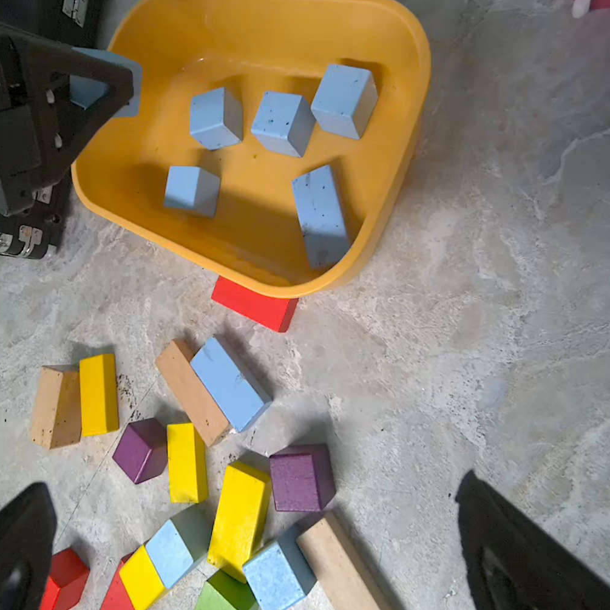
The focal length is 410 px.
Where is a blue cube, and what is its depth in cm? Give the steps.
Location: (282, 125)
Endpoints: (257, 113), (312, 133)
Apparent size = √((312 - 257)² + (133 - 113)²) = 59 px
True size ≈ 4.0 cm
Distance from the camera = focal length × true size / apparent size = 410 × 4.0 / 59 = 27.8 cm
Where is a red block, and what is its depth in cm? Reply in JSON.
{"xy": [266, 310], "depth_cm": 28.2}
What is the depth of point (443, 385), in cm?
23.9
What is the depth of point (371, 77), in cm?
25.6
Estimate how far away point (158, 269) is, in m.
0.350
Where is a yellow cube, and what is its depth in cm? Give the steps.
Location: (246, 490)
Endpoints: (216, 517), (263, 526)
Apparent size = √((263 - 216)² + (526 - 517)²) = 48 px
True size ≈ 3.3 cm
Distance from the camera = focal length × true size / apparent size = 410 × 3.3 / 48 = 28.2 cm
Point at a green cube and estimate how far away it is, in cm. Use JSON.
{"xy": [226, 606], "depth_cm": 24.7}
